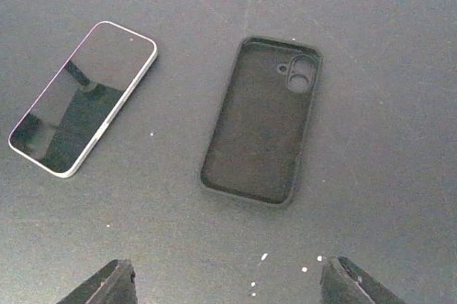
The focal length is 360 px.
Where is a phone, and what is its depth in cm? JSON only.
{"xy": [73, 110], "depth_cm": 31.7}
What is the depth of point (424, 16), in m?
0.33
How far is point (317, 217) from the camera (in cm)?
27.2
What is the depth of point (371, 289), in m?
0.07
